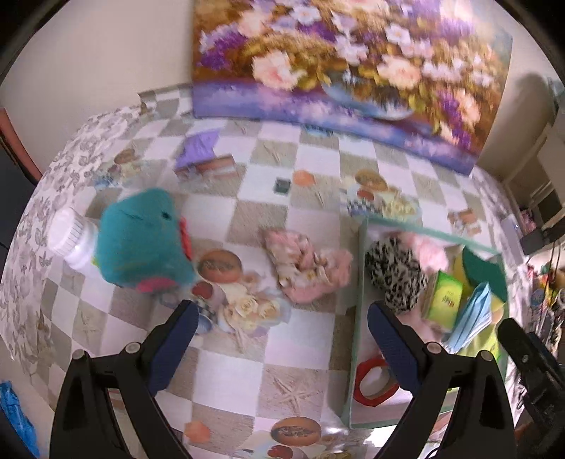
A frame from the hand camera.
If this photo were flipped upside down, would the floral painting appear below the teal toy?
yes
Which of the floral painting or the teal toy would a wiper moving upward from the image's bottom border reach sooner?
the teal toy
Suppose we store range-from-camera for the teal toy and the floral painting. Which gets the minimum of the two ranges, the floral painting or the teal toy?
the teal toy
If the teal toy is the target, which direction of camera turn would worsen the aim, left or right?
right
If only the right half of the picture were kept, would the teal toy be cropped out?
yes
